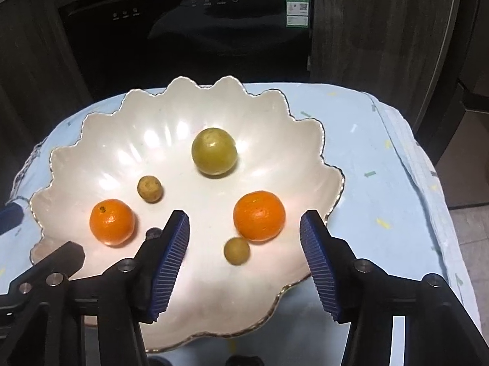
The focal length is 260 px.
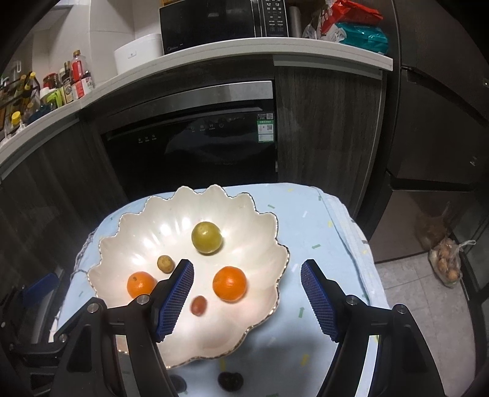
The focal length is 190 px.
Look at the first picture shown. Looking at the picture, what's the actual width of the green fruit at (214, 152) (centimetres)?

4.5 cm

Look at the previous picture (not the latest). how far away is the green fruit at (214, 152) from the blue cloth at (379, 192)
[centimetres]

17.6 cm

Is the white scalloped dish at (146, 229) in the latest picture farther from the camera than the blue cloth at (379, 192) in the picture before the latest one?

yes

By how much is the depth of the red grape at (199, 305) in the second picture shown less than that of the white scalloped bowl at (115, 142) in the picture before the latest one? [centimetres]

6.1 cm

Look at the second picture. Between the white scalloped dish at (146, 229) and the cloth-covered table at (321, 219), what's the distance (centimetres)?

30.9 cm

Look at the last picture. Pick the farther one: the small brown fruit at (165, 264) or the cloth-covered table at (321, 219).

the cloth-covered table

